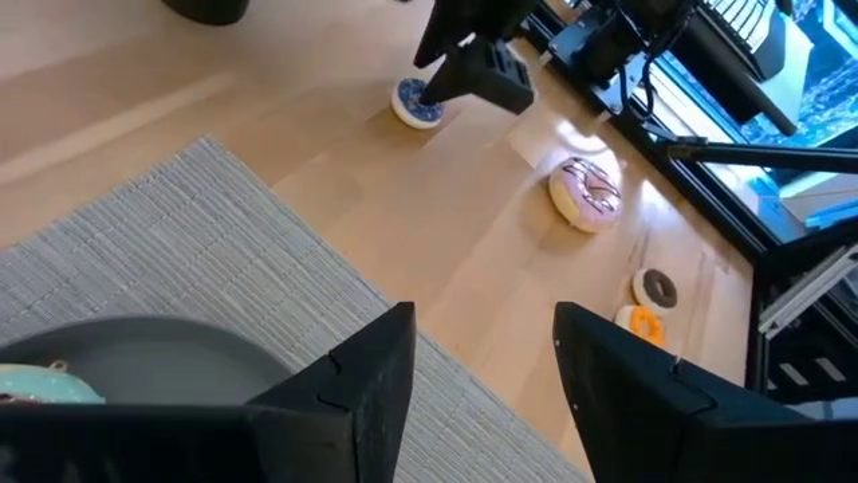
The donut at x=582, y=188 width?
A) 13.2 cm B) 21.8 cm C) 8.0 cm
C)
How far back from the lens is the donut at x=582, y=188?
A) 42.7 cm B) 26.1 cm
A)
